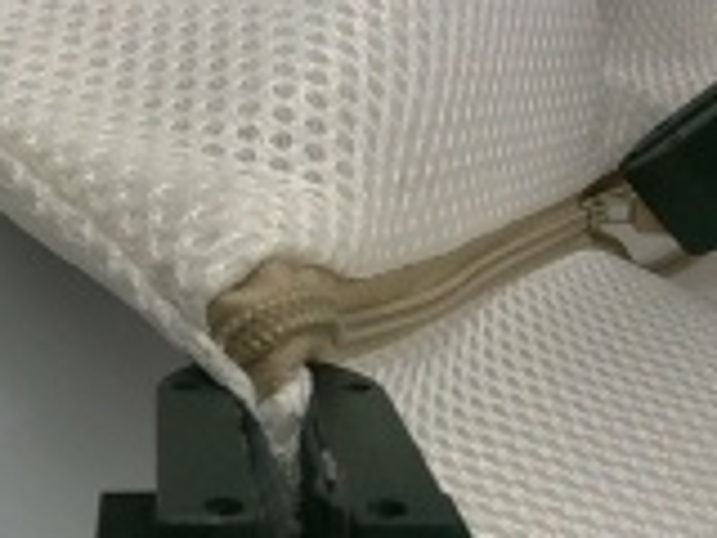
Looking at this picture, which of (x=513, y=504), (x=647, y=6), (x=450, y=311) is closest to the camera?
(x=513, y=504)

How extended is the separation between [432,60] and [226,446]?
9.0cm

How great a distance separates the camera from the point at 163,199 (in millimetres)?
108

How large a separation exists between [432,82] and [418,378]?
0.046 meters

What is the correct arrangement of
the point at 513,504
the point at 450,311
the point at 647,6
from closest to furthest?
the point at 513,504 → the point at 450,311 → the point at 647,6

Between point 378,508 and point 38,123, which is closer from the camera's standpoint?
point 378,508

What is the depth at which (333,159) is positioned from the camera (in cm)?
13.8

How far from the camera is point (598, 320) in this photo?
0.183 metres

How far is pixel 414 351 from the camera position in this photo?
0.155 metres

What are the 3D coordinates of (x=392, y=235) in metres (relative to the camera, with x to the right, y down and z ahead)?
(0.004, -0.004, 0.138)

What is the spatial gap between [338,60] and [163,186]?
0.044 m

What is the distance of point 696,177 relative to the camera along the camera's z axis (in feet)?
0.658

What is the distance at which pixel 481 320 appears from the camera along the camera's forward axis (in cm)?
17.2

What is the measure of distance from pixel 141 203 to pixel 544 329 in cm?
9.1

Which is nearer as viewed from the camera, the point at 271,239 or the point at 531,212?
the point at 271,239

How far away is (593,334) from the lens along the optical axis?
0.590ft

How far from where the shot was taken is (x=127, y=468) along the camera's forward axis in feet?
0.541

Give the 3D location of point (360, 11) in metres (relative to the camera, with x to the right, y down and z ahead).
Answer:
(0.000, -0.037, 0.150)

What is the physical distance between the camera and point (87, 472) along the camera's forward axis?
160mm

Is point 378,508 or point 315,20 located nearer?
point 378,508

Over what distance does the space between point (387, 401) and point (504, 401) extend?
0.202 feet

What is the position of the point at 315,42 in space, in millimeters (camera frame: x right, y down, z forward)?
(-7, -32, 144)
